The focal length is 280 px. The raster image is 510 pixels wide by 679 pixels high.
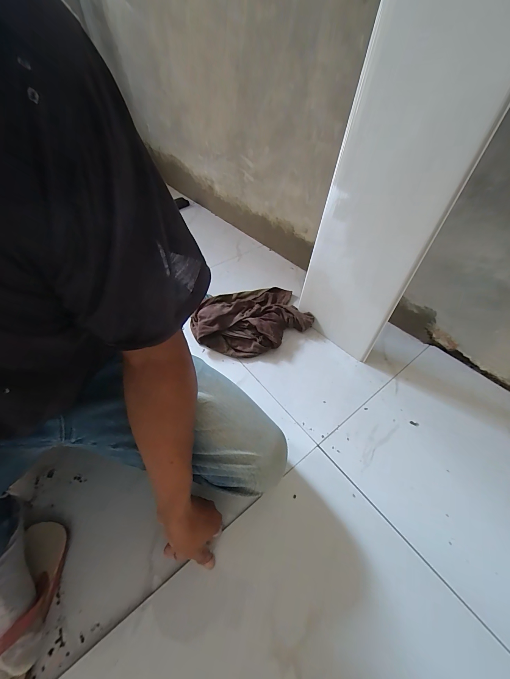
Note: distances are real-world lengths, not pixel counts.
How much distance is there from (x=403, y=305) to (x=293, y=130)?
0.516 meters

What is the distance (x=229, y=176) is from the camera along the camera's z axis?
3.240 feet

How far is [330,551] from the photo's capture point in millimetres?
426

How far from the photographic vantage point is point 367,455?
529 mm

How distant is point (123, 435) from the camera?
0.362 m

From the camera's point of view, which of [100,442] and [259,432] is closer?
[100,442]

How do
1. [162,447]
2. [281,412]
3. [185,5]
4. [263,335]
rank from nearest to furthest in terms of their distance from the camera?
1. [162,447]
2. [281,412]
3. [263,335]
4. [185,5]

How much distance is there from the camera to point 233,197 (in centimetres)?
102.0

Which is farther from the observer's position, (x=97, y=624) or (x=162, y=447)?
(x=97, y=624)

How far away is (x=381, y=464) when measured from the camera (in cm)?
51.9

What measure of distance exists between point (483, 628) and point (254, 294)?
29.29 inches

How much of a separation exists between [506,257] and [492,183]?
13.1cm

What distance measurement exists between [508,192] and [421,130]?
17.6cm

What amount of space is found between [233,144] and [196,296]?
0.896m

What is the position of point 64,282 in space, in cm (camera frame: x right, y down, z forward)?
(-13.8, -4.2, 20.4)

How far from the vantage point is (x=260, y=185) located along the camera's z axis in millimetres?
876

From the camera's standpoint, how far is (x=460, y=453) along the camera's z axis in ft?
1.755

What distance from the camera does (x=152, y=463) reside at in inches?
13.49

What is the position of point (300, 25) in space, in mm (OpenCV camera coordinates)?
(96, -657, 590)

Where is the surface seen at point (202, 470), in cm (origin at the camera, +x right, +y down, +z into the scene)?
(-7.2, 17.9, 38.5)

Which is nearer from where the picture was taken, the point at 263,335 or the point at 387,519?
the point at 387,519

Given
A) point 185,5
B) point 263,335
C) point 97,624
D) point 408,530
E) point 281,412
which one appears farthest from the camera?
point 185,5

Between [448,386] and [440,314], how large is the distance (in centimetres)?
16.4
